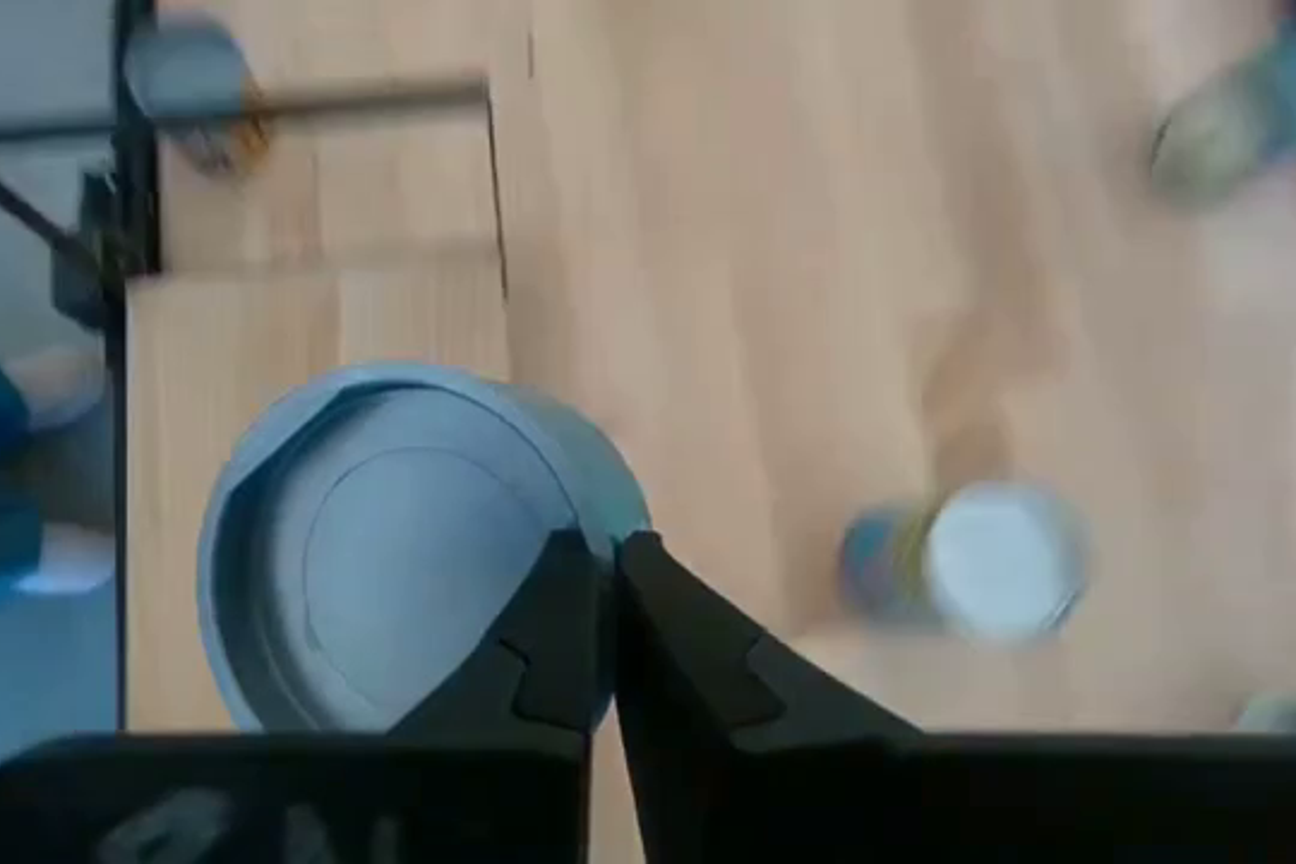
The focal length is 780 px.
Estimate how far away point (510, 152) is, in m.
0.47
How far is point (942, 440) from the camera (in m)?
0.44
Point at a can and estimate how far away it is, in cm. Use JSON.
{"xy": [961, 562], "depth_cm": 32.9}
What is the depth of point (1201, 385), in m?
0.44
